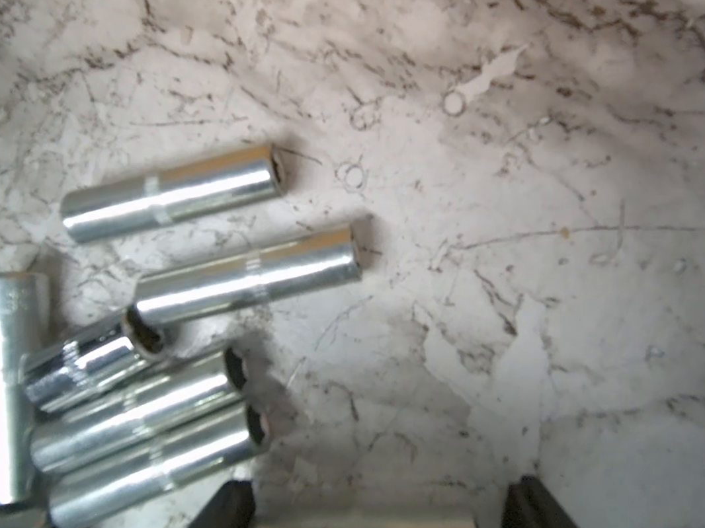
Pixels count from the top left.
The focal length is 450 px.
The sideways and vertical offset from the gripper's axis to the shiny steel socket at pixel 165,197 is 49 millimeters to the left and 55 millimeters up.
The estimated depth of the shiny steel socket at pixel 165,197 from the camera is 99 millimeters.
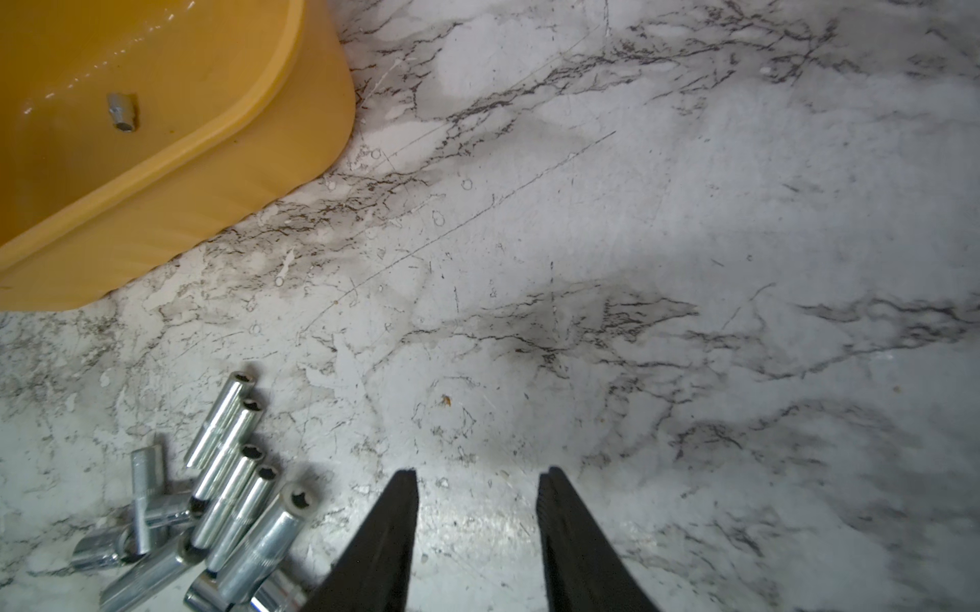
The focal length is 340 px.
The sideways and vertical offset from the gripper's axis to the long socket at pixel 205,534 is 133 millimeters to the left and 82 millimeters down.
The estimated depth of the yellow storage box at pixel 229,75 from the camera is 204 millimeters.
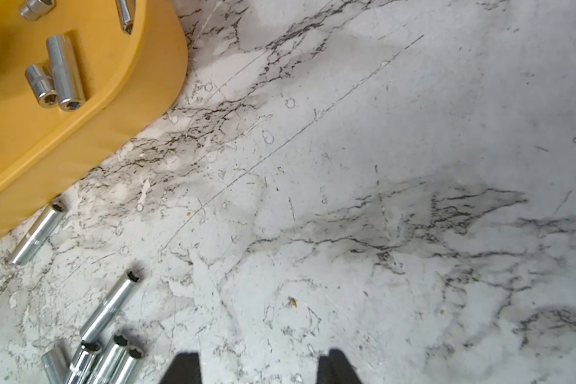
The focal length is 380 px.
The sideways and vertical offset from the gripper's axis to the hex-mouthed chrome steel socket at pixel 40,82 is 151 millimeters to the left and 18 millimeters up.
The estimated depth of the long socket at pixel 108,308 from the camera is 227 millimeters.
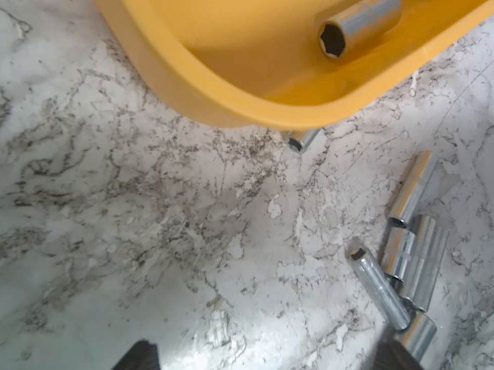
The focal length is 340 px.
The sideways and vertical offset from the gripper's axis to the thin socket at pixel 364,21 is 51 millimeters to the right and 71 millimeters up.
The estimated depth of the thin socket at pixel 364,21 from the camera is 164 millimeters.
